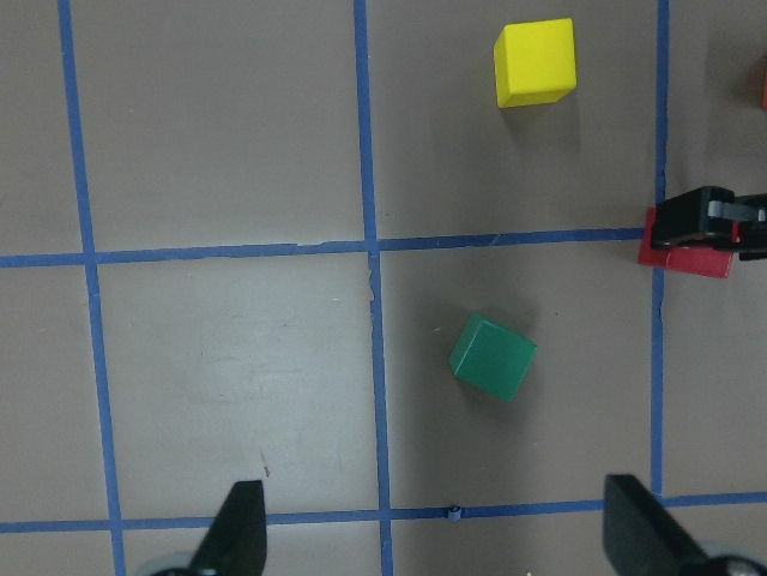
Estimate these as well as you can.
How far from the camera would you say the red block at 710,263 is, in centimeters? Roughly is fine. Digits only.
44

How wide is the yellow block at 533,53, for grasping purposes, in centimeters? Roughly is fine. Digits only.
6

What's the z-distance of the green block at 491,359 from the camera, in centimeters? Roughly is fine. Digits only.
44

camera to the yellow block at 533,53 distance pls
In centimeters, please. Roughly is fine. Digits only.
42

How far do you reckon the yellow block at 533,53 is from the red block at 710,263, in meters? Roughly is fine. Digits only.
0.21

